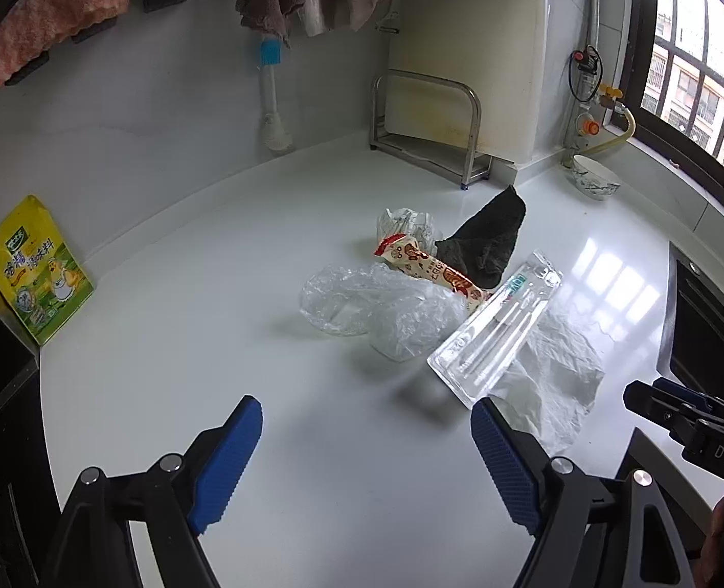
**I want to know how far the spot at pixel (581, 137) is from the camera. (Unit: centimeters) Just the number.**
50

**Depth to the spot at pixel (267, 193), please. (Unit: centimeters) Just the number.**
45

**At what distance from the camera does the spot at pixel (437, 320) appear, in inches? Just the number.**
10

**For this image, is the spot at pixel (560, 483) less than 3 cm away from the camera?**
nope

